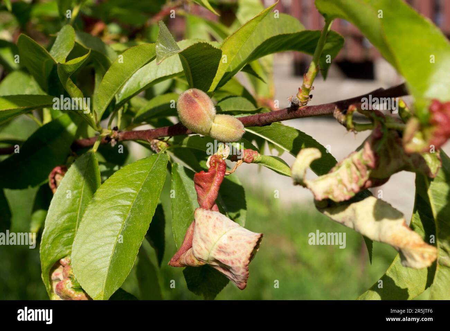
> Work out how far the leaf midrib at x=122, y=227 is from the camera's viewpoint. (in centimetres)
32.0
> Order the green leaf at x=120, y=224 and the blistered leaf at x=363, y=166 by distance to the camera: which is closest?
blistered leaf
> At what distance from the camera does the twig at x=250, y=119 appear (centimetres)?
32.4
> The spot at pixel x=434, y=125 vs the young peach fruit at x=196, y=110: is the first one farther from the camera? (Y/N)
N
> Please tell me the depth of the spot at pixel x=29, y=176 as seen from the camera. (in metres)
0.388
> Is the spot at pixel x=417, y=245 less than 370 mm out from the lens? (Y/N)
Y
